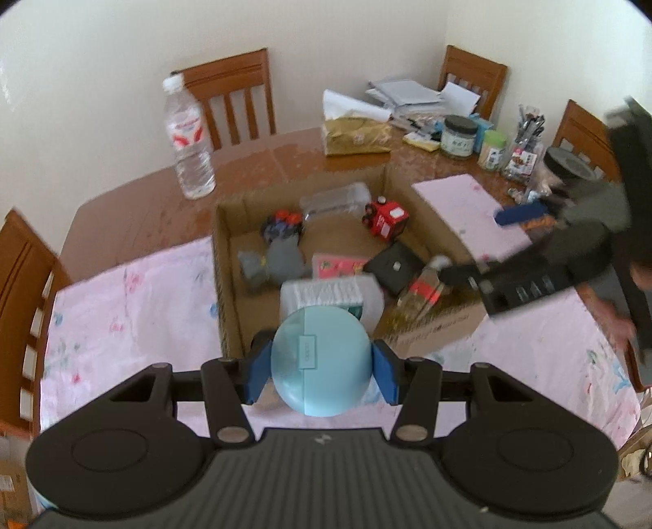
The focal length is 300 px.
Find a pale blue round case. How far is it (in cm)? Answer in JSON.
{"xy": [321, 360], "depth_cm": 12.9}
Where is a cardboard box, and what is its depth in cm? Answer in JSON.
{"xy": [222, 285], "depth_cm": 28.6}
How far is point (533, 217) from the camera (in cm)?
22.0
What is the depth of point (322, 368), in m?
0.128
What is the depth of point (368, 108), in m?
0.485
